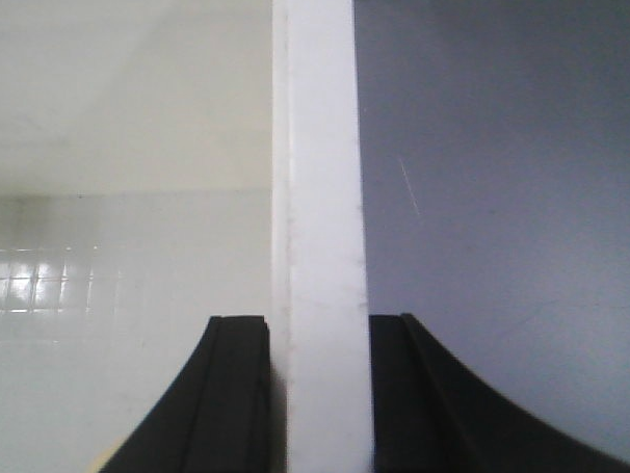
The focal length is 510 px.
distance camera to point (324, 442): 7.8 cm
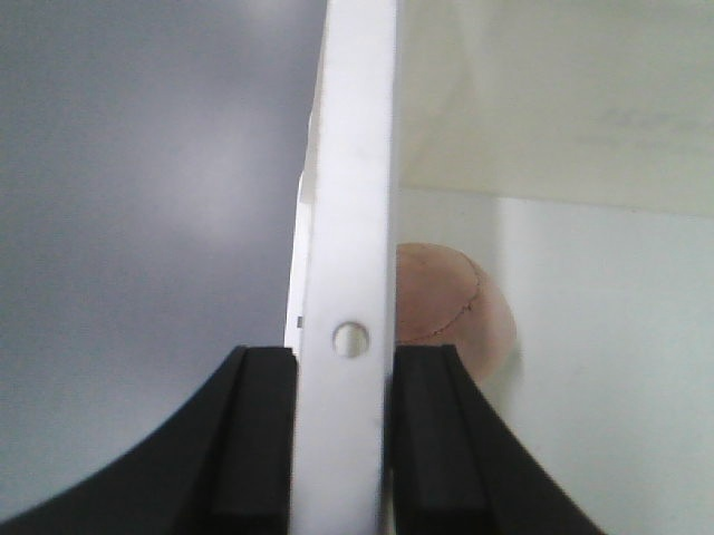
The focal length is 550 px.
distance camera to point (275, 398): 9.4 cm
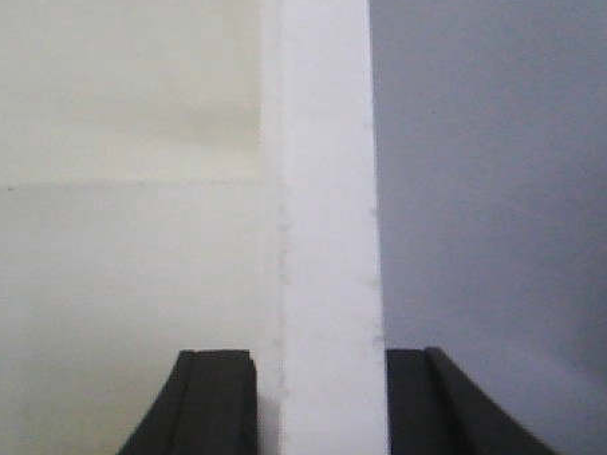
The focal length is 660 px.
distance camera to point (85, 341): 31.6 cm
